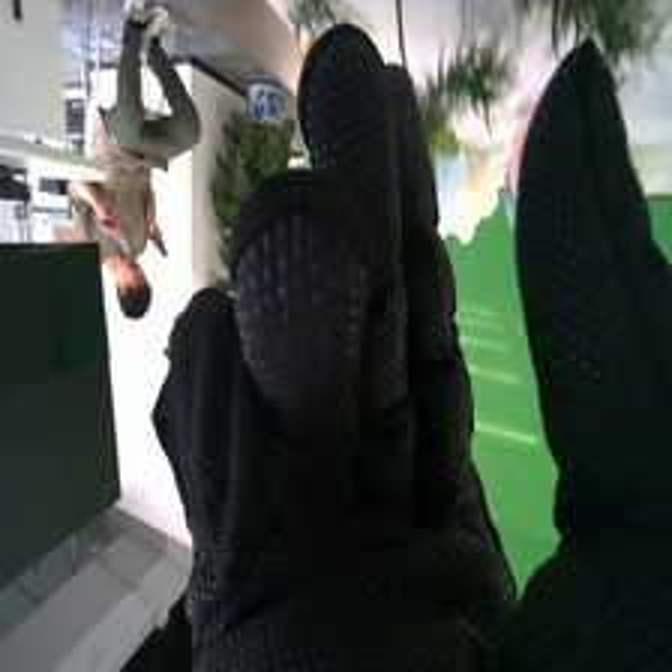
(1) camera to the spot at (16, 415) distance pls
Solution: 0.616 meters
(2) When you look at this picture and think about how far things are from the camera, which would you say is nearer, the spot at (121, 151) or the spot at (28, 385)?
Solution: The spot at (28, 385)
(3) Report the depth difference of the spot at (208, 43) with respect to the spot at (85, 502).
Solution: 1.609 meters
(4) How far into the scene is the spot at (34, 292), counting from the camera?
Solution: 0.643 meters
